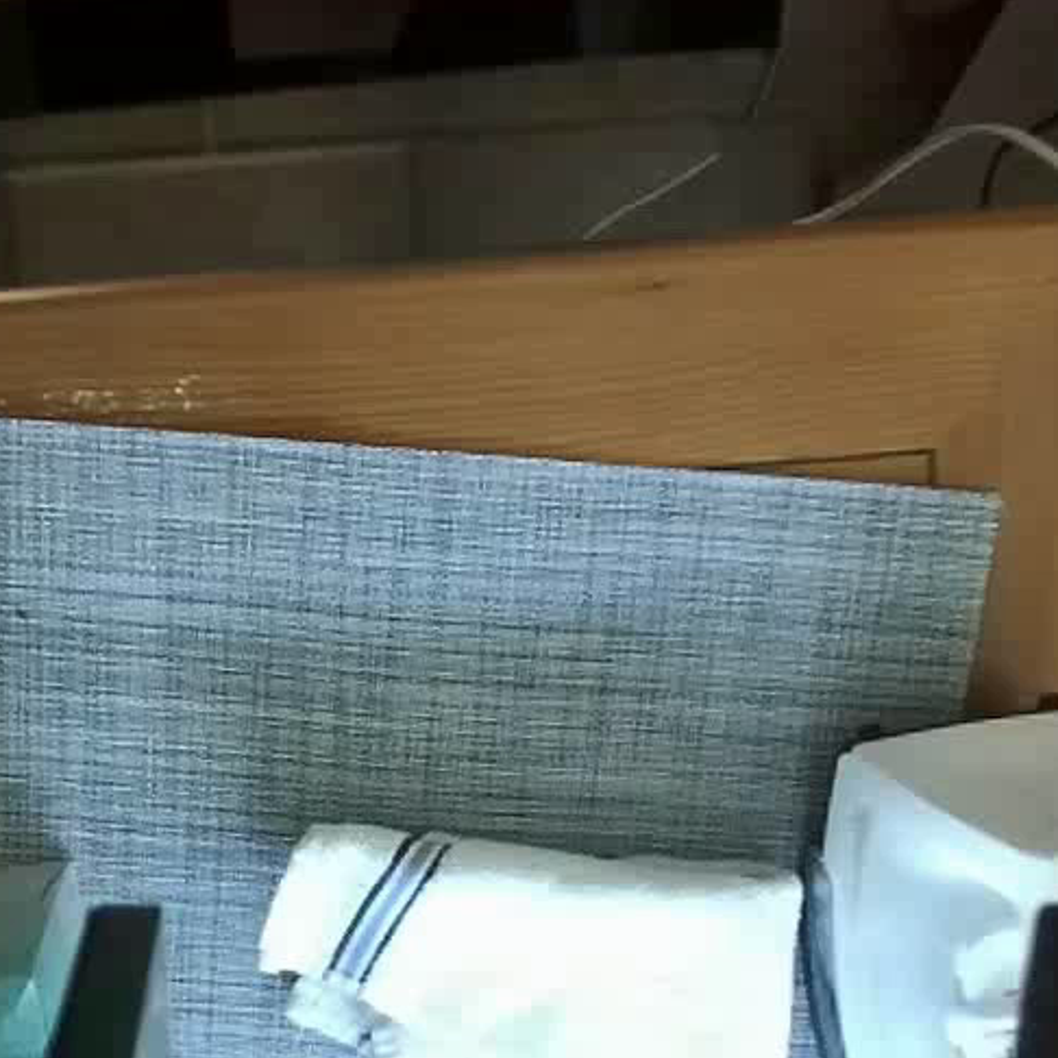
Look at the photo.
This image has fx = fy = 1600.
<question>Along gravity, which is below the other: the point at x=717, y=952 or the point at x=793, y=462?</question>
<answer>The point at x=793, y=462.</answer>
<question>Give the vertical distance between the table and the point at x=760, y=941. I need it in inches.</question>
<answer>1.7 inches.</answer>
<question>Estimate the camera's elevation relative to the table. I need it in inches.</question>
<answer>24.3 inches.</answer>
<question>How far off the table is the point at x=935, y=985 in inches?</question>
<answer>2.2 inches.</answer>
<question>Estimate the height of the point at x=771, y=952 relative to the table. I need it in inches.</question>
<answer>1.7 inches.</answer>
